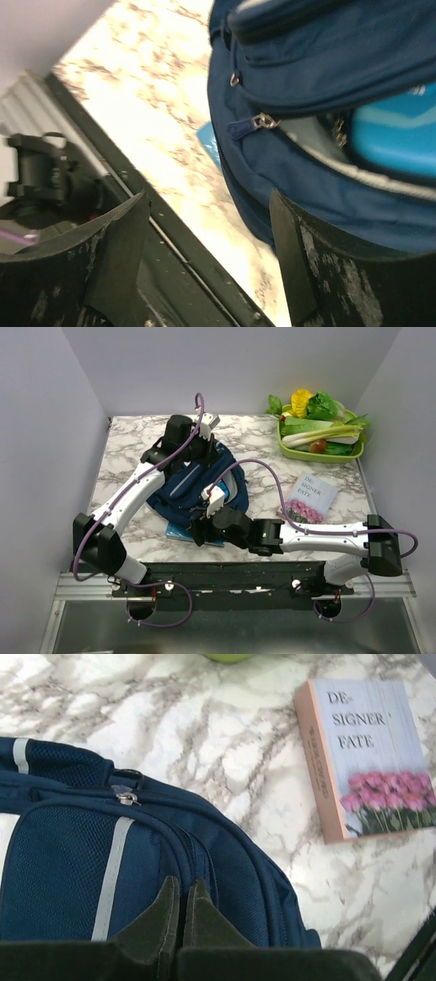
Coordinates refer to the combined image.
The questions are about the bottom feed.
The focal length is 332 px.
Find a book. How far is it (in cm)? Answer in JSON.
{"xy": [373, 754], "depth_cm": 43.4}
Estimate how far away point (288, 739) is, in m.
0.461
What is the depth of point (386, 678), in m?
0.529
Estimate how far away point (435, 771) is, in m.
0.513
